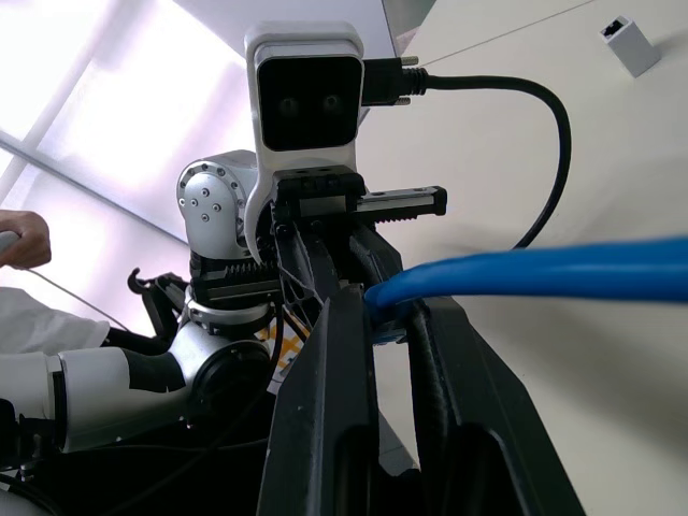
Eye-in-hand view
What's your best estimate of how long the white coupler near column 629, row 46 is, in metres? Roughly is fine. Approximately 0.04 metres.
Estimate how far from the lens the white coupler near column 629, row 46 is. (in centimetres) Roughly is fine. Approximately 27 centimetres.
